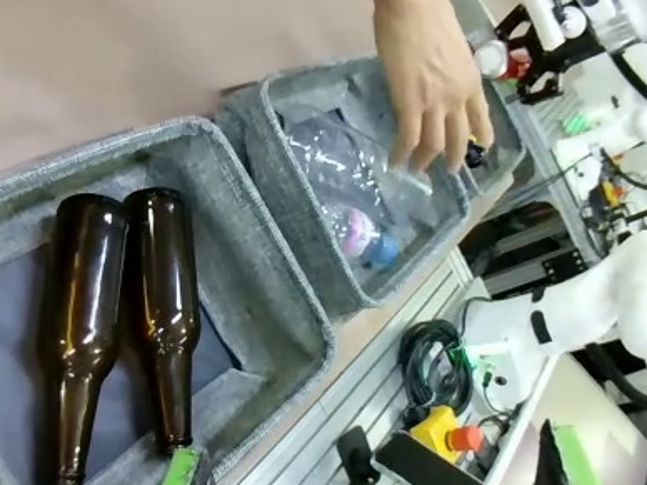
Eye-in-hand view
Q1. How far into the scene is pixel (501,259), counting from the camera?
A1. 277.4 centimetres

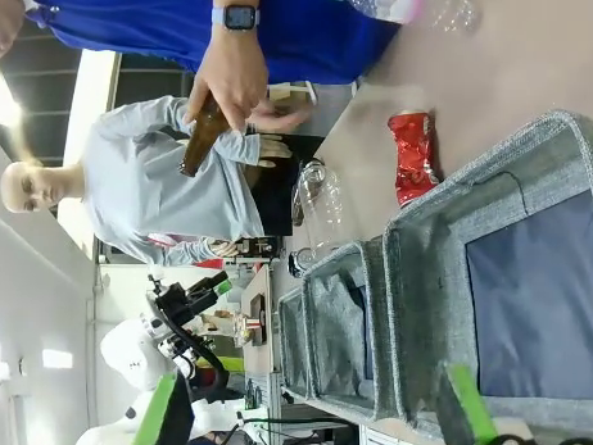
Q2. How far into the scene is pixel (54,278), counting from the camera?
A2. 392.2 centimetres

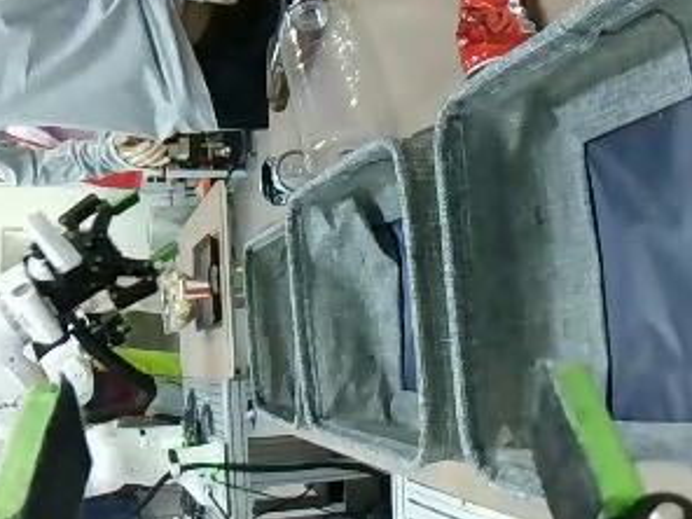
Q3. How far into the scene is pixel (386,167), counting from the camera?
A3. 64.5 centimetres

